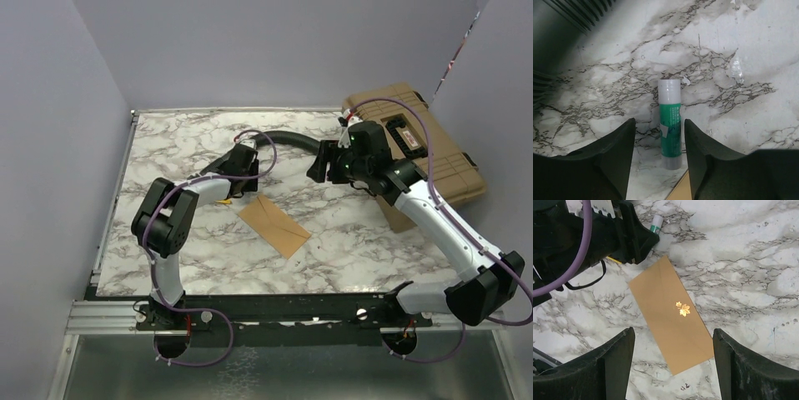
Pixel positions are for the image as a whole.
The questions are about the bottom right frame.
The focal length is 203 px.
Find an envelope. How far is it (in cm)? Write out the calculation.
Position in the image: (670, 317)
Edges: (648, 267), (696, 364)
Apparent size = √((696 − 648)² + (364 − 267)²) = 108 px
Physical size ≈ 21.9 cm
Depth = focal length × physical size ÷ apparent size = 203 × 21.9 ÷ 108 = 41.2 cm
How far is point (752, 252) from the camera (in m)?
0.35
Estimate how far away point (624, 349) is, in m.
0.13
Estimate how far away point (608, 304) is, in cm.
47.2
